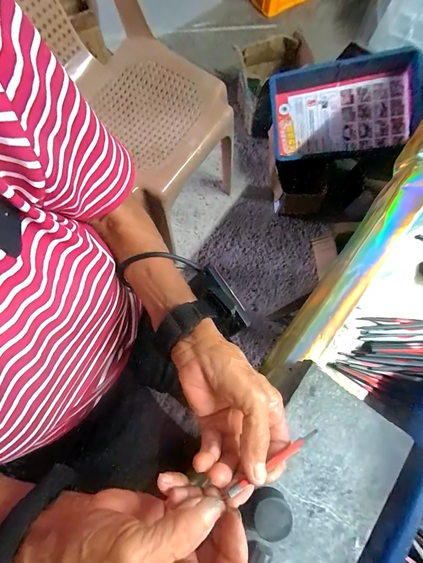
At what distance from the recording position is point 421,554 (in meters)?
0.28

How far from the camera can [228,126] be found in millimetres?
635

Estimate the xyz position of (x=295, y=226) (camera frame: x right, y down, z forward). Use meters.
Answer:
(0.306, -0.199, 0.981)

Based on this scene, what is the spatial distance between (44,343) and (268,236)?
86.1cm

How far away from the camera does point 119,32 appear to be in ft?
3.79

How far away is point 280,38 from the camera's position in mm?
869

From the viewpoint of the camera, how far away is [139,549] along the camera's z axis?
141 mm

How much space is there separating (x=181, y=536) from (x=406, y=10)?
1555 mm

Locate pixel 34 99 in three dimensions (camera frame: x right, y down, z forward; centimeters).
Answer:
(-10.6, -10.9, 16.0)

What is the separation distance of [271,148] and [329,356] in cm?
83.0

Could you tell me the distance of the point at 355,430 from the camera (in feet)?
0.97

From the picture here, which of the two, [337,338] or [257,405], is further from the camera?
[337,338]

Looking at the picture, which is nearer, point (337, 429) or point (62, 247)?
point (62, 247)

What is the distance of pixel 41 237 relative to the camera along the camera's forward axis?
0.668 ft

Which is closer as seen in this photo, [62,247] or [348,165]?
[62,247]

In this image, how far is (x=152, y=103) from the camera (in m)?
0.65

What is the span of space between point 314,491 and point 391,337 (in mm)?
215

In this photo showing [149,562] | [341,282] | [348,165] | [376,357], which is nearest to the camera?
[149,562]

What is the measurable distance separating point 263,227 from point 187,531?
0.92 m

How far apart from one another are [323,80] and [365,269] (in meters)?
0.78

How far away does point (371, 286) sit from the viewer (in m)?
0.39

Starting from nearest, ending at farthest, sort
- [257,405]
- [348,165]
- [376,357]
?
1. [257,405]
2. [376,357]
3. [348,165]

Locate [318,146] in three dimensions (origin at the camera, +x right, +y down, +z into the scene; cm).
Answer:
(34.7, -44.0, 87.8)
